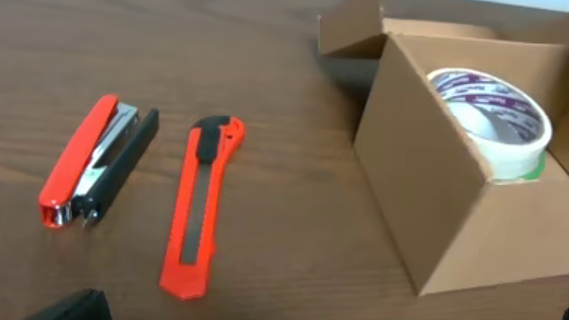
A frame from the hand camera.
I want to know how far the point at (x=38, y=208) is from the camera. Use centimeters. 28.8 cm
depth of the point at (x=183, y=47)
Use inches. 17.2 in
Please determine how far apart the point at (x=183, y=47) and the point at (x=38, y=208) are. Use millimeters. 201 mm
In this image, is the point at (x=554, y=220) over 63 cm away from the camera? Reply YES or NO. NO
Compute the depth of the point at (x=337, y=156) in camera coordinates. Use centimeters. 36.3 cm
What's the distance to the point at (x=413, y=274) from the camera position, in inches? 11.3 in
